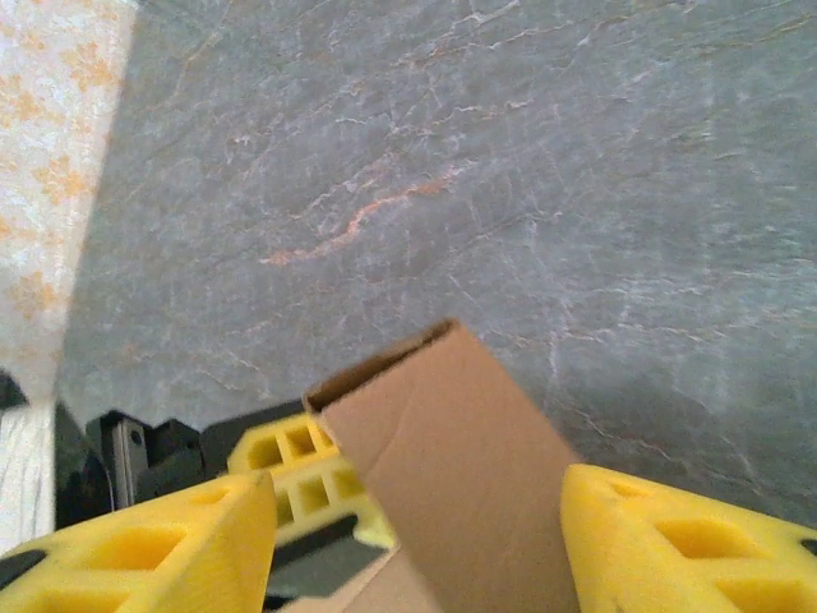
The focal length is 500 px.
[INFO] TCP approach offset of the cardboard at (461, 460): 0.7 cm
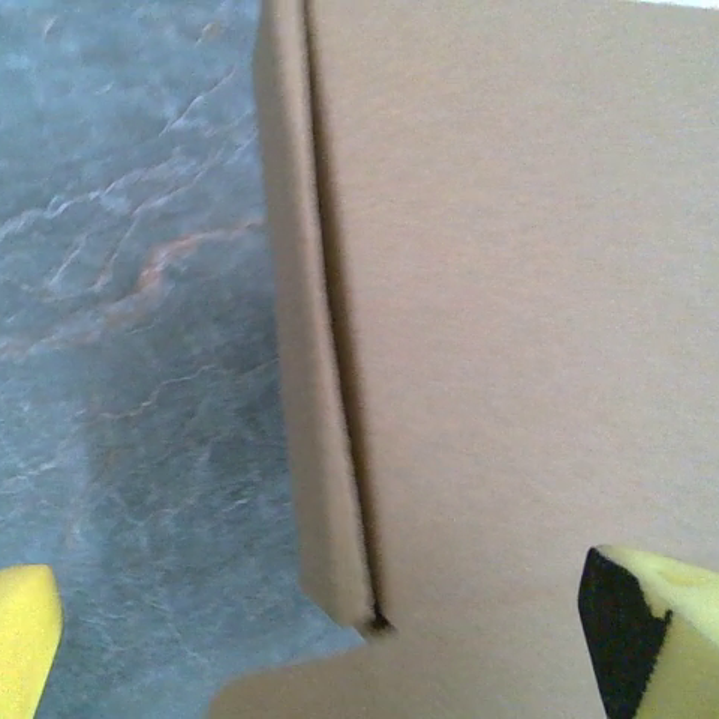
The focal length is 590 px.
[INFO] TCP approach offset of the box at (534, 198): 6.7 cm
